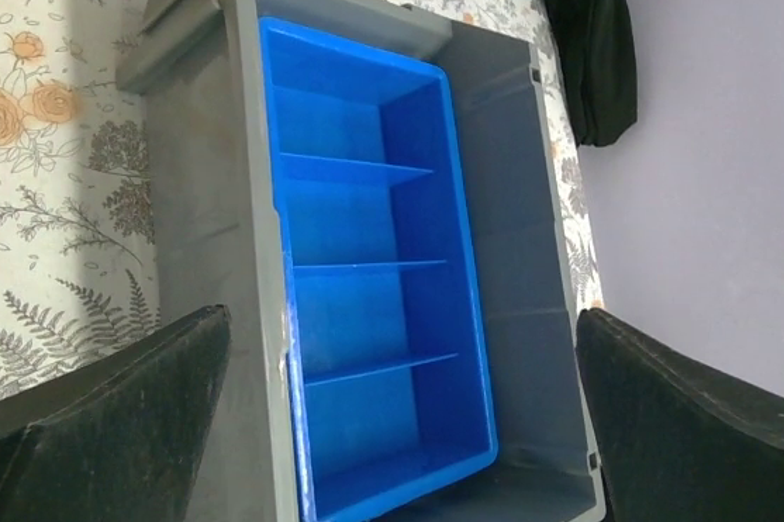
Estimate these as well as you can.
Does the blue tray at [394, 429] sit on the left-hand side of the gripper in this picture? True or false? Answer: true
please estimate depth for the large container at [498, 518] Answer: 44.1 cm
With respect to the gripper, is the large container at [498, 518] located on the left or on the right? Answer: right
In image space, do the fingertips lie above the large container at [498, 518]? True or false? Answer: true
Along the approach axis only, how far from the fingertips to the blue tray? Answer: 13.4 cm
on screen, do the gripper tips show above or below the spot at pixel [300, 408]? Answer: above
